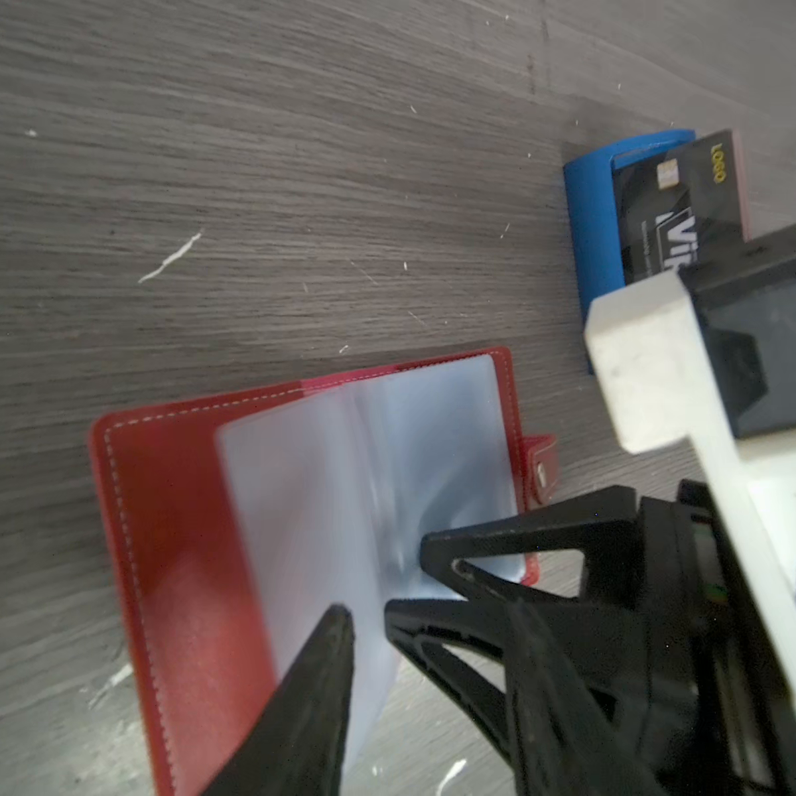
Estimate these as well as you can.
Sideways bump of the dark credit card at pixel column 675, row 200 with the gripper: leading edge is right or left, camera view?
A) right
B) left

A)

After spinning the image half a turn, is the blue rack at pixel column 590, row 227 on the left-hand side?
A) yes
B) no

A)

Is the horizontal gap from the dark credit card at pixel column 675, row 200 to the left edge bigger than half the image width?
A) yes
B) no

A)

